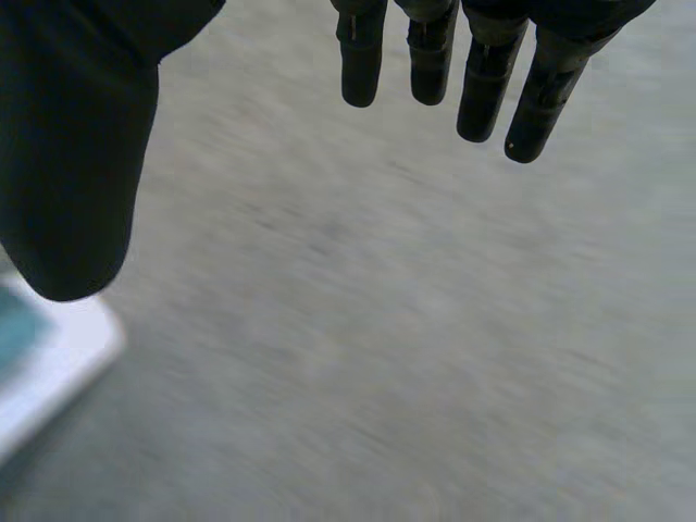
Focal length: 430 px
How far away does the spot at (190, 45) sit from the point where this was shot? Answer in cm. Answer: 48.2 cm.
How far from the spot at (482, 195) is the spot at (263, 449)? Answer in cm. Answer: 43.7 cm.
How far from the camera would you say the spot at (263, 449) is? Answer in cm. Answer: 56.1 cm.
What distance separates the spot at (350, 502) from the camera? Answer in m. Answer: 0.587 m.
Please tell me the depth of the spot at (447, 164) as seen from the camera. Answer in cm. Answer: 53.9 cm.
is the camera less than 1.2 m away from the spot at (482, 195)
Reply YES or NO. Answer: YES.
